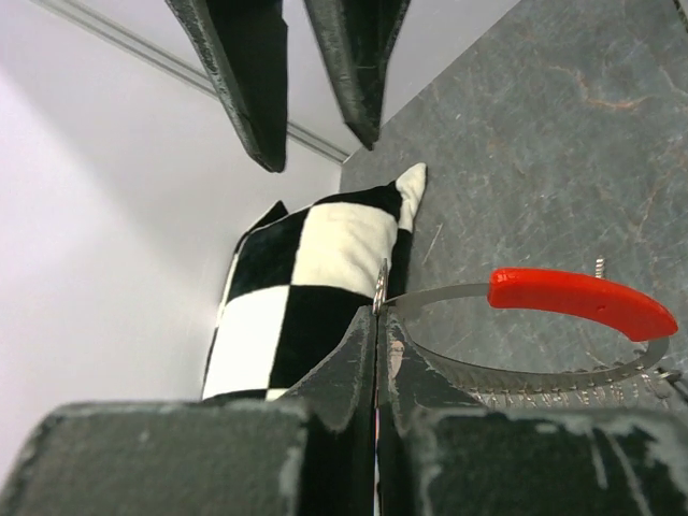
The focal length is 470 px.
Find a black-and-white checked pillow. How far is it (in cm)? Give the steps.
Location: (312, 253)
Opposite edges: (207, 360), (425, 174)
Size in the image = sqrt((425 - 207)^2 + (360 - 174)^2) = 287 px
Physical size: about 45.4 cm
Depth = focal length * physical size / size in the image = 470 * 45.4 / 287 = 74.3 cm
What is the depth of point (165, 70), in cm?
92.7
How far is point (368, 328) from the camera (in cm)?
12.3
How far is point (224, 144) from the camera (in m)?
0.959
